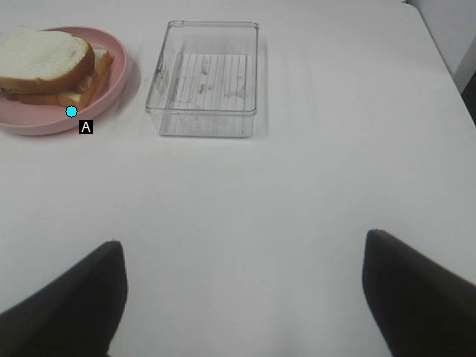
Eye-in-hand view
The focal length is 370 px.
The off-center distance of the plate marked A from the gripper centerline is eight inches to the left.
